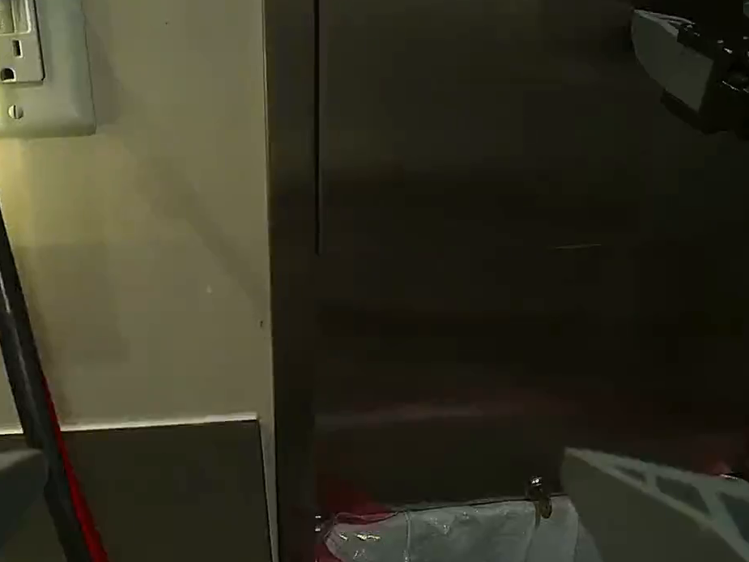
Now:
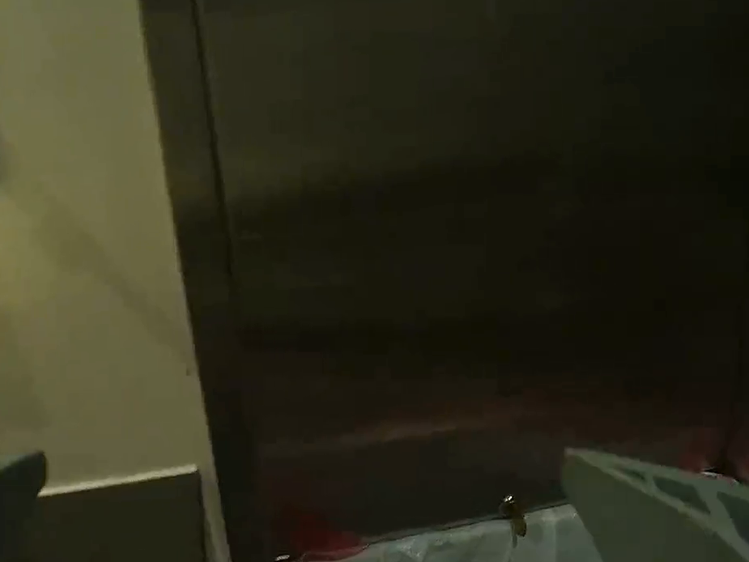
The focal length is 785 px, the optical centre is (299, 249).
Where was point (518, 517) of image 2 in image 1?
[544, 499]
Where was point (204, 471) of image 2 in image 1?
[264, 421]
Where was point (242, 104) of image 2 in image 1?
[346, 72]
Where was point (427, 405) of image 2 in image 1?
[478, 379]
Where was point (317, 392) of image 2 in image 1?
[377, 356]
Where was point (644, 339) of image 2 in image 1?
[689, 337]
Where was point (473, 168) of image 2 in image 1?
[552, 156]
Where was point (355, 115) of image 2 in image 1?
[450, 94]
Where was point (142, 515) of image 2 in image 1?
[205, 455]
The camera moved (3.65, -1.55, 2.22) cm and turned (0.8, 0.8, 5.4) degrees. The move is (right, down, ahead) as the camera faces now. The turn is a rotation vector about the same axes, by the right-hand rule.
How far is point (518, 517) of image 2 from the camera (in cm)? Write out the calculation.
In image 1: (544, 499)
Lens distortion: small
Corrected for the turn = (544, 499) rotated by (-0.8, -0.8, -5.4) degrees = (556, 486)
Shift in x = 556 − 518 = 38 px
Pixels from centre = 556 − 299 = 257 px
Depth = (focal length × move right − pixels from centre × move ahead) ÷ shift = (785 × 3.65 − 257 × 2.22) ÷ 38 = (2865.25 − 570.54) ÷ 38 = 2294.71 ÷ 38 = 60.4 cm
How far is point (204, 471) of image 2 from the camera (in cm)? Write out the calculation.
In image 1: (264, 421)
Lens distortion: small
Corrected for the turn = (264, 421) rotated by (-0.8, -0.8, -5.4) degrees = (270, 436)
Shift in x = 270 − 204 = 66 px
Pixels from centre = 270 − 299 = -29 px
Depth = (focal length × move right − pixels from centre × move ahead) ÷ shift = (785 × 3.65 − (-29) × 2.22) ÷ 66 = (2865.25 − (-64.38)) ÷ 66 = 2929.63 ÷ 66 = 44.4 cm
